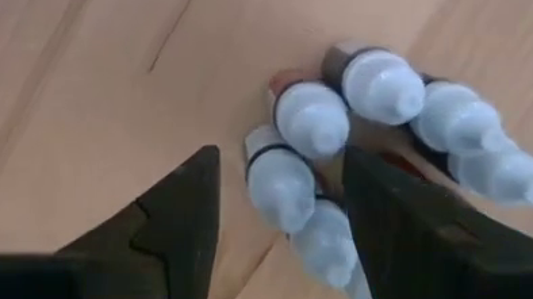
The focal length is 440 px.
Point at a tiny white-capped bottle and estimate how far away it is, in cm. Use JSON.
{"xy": [368, 73], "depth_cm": 10.7}
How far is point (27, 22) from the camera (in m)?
0.13
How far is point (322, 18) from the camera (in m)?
0.14
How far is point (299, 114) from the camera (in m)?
0.11
